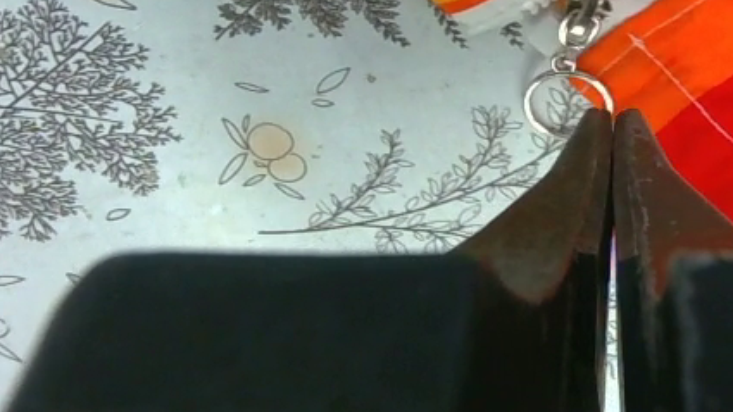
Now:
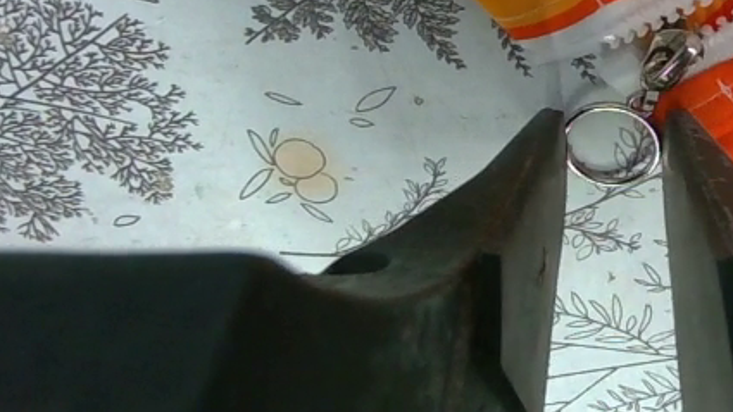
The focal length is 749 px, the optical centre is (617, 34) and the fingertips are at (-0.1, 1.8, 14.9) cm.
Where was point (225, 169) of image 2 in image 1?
[204, 158]
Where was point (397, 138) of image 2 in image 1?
[355, 115]
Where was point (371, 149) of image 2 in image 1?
[333, 126]
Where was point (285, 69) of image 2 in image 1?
[252, 60]
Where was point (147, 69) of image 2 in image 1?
[129, 71]
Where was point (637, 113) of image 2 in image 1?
[567, 75]
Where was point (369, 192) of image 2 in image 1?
[334, 167]
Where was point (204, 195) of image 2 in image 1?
[186, 184]
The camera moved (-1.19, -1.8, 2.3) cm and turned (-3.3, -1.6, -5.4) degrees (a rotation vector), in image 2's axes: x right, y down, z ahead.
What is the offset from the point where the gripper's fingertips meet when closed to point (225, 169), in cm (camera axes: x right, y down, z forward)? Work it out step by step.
Same point in image 1: (204, 158)
Lens distortion: small
With the camera's turn undone = (204, 158) rotated by (3.3, 1.6, 5.4) degrees = (226, 75)
Shift in y = 75 - 169 = -94 px
Pixels from centre = 75 - 34 = 41 px
Depth = (focal length * move down - pixels from centre * move ahead) / shift = (749 * (-1.8) - 41 * 2.3) / (-94) = (-1348.2 - 94.3) / (-94) = -1442.5 / (-94) = 15.3 cm
Right of the camera = (x - centre x) * depth / focal length = (225 - 617) * 15.3 / 749 = -8.0 cm
Down from the camera = (y - centre y) * depth / focal length = (169 - 34) * 15.3 / 749 = 2.8 cm
From the fingertips = (right, down, depth) - fingertips = (-8.0, 2.8, 15.3) - (-0.1, 1.8, 14.9) = (-7.9, 1.0, 0.4) cm
Is that point where the fingertips would close? no
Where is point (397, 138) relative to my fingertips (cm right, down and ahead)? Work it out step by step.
Same point in image 1: (355, 115)
Lens distortion: small
With the camera's turn undone = (355, 115) rotated by (3.3, 1.6, 5.4) degrees = (375, 47)
Shift in y = 47 - 138 = -91 px
Pixels from centre = 47 - 34 = 13 px
Depth = (focal length * move down - pixels from centre * move ahead) / shift = (749 * (-1.8) - 13 * 2.3) / (-91) = (-1348.2 - 29.9) / (-91) = -1378.1 / (-91) = 15.1 cm
Right of the camera = (x - centre x) * depth / focal length = (397 - 617) * 15.1 / 749 = -4.4 cm
Down from the camera = (y - centre y) * depth / focal length = (138 - 34) * 15.1 / 749 = 2.1 cm
From the fingertips = (right, down, depth) - fingertips = (-4.4, 2.1, 15.1) - (-0.1, 1.8, 14.9) = (-4.3, 0.3, 0.2) cm
Is that point where the fingertips would close? maybe
